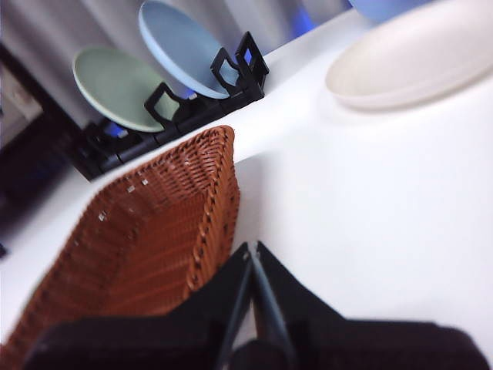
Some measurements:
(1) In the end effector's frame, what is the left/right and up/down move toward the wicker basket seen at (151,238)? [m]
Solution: left: 0.114, then down: 0.126
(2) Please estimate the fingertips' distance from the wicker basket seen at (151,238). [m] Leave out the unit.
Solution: 0.293
